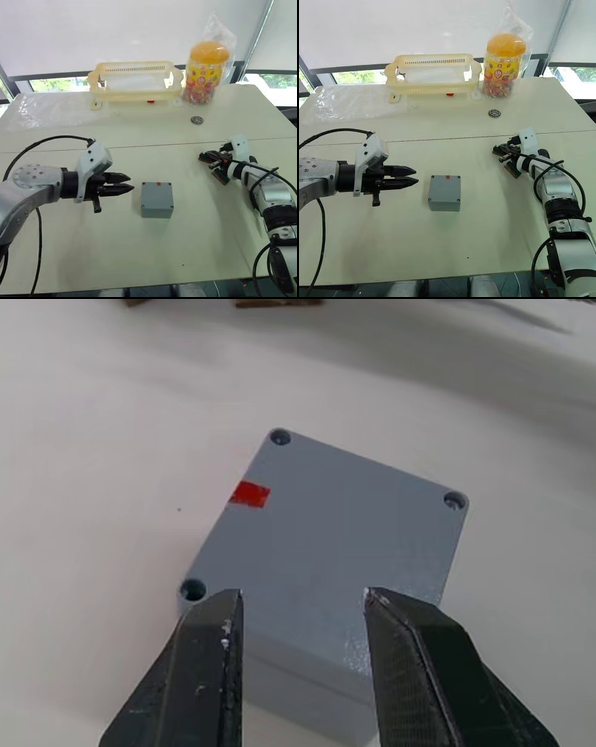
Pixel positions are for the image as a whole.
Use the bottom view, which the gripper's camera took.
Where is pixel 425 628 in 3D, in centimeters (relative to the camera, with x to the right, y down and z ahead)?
(1.6, 1.4, 7.7)

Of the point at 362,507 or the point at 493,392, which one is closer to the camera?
the point at 362,507

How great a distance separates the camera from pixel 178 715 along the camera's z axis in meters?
0.062

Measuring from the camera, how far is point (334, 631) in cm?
15.8

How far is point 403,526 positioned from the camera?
185 mm

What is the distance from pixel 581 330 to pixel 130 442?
10.85 inches

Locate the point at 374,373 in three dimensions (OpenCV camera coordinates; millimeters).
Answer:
(40, -79, 322)

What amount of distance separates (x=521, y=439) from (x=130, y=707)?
0.912 feet

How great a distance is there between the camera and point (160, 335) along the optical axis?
0.321 metres

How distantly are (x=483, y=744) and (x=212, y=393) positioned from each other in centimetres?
25.9

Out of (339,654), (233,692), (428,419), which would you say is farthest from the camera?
(428,419)

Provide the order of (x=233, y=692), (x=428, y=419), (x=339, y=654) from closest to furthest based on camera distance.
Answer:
1. (x=233, y=692)
2. (x=339, y=654)
3. (x=428, y=419)

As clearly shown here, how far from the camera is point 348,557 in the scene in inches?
6.87

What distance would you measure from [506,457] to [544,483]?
0.022 meters

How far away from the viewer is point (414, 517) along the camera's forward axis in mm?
187

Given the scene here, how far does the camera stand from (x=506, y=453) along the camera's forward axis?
0.970 ft

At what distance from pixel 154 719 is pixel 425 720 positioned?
0.031 m

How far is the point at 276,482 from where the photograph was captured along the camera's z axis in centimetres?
18.9

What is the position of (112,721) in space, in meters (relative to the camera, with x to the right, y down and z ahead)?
(-0.022, 0.023, 0.066)

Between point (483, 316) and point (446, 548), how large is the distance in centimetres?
23.5

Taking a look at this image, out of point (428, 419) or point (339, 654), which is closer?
point (339, 654)

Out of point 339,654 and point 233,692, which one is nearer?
point 233,692

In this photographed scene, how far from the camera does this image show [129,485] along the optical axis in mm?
256
